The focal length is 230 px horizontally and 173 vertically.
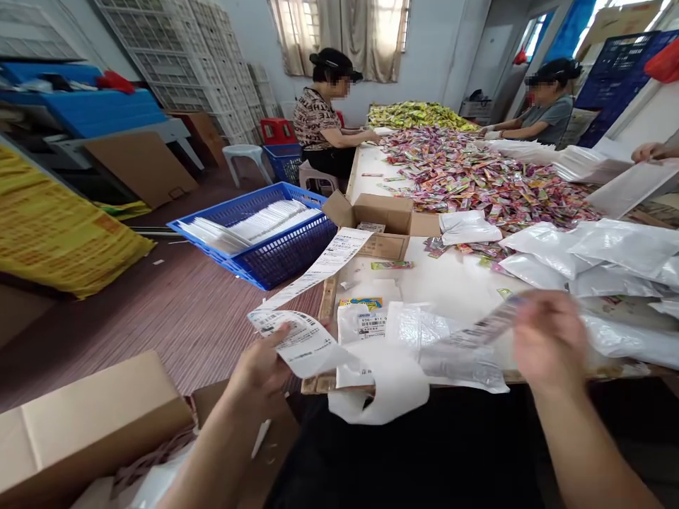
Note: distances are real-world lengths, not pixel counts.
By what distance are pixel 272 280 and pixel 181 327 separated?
0.494 meters

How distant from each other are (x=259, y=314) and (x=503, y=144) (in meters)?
1.618

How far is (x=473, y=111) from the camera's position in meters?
3.281

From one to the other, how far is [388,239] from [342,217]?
0.460 ft

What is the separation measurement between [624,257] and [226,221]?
1594 millimetres

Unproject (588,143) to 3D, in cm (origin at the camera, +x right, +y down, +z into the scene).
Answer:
(312.6, -189.5, 221.5)

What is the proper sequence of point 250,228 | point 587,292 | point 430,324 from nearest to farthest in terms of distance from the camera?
point 430,324 → point 587,292 → point 250,228

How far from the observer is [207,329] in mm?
1291

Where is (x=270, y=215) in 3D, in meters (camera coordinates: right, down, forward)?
(-0.383, -0.304, 1.434)

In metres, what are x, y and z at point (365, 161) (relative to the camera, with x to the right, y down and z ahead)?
(0.157, -0.718, 1.300)

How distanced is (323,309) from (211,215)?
110.7 centimetres

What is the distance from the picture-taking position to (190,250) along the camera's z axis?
5.959 feet

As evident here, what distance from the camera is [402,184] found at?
100.1 centimetres

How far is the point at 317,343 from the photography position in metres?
0.353

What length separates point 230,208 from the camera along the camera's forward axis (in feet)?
4.521

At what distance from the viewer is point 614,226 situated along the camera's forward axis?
0.444 m

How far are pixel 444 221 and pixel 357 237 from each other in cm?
35.8

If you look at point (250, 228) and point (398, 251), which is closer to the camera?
point (398, 251)

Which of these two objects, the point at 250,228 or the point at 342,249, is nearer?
the point at 342,249

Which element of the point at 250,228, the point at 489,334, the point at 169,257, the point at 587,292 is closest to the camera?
the point at 489,334

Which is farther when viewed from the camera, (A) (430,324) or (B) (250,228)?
(B) (250,228)

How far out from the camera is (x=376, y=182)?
1040 mm

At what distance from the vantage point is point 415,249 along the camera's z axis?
639mm
